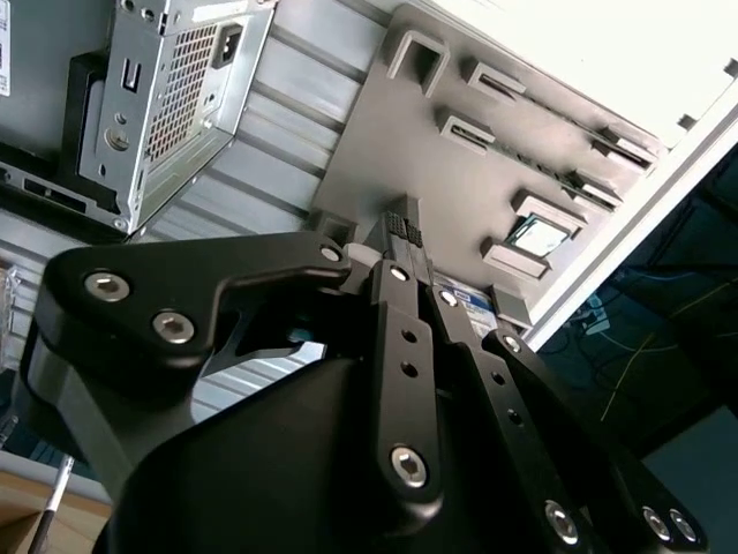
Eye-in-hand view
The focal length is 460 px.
(1) depth check: the spot at pixel (x=213, y=68) beyond the spot at pixel (x=564, y=206)? Write 1 for yes and 0 for no.
Solution: 0
(2) Given 0.8 metres, is the spot at pixel (x=635, y=436) nearer the camera than that? Write 1 for yes and 0 for no.
Solution: 0
(3) In three-dimensional space, how far apart are the spot at pixel (x=235, y=152) and the spot at pixel (x=381, y=111), in m?
Solution: 0.118
(4) Less than 0.2 metres between the lens and the spot at pixel (x=381, y=111)? Write 1 for yes and 0 for no.
Solution: 0
(5) How distant is the spot at pixel (x=635, y=436) from the spot at pixel (x=624, y=337), in m?
Solution: 0.537
(6) Could you estimate how far the spot at pixel (x=624, y=337) is from the camera, in m?
Solution: 1.426
(7) please estimate depth for the spot at pixel (x=235, y=152)
Measure in m.
Solution: 0.356
(8) The spot at pixel (x=241, y=357) — depth, in m?
Solution: 0.102
